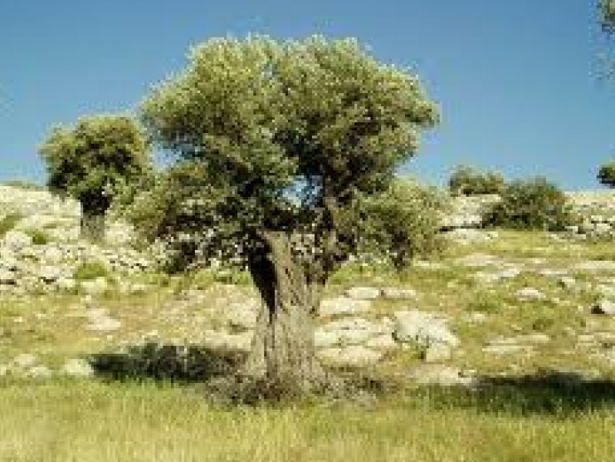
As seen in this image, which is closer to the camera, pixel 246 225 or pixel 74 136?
pixel 246 225

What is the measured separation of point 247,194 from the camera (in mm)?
27157

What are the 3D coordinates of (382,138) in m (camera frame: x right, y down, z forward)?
(1.81, -2.25, 27.58)

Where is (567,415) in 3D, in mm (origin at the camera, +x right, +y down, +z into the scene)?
(4929, 3488, 21589)

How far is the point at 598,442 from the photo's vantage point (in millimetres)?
16706

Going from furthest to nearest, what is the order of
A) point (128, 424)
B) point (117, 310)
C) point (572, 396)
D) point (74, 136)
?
point (74, 136)
point (117, 310)
point (572, 396)
point (128, 424)

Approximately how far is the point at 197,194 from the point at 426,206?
5958 mm

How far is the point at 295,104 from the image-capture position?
2719cm

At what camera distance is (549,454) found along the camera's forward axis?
16.7m

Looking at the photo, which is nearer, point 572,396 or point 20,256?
point 572,396

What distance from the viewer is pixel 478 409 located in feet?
77.5

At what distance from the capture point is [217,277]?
47773mm

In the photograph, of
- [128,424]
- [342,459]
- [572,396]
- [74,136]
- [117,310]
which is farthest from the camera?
[74,136]

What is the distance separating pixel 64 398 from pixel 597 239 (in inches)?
1636

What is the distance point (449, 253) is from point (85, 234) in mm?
19012

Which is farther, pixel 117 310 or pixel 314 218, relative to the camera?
pixel 117 310

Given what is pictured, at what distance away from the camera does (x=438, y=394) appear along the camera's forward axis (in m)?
27.5

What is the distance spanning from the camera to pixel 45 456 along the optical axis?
16.2m

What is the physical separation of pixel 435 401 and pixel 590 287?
19464 millimetres

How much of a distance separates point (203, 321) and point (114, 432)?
73.0 feet

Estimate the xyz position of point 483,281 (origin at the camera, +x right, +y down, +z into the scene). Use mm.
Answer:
(7070, 2018, 45677)

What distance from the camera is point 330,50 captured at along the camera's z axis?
27.9 meters

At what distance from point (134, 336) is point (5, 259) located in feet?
41.3
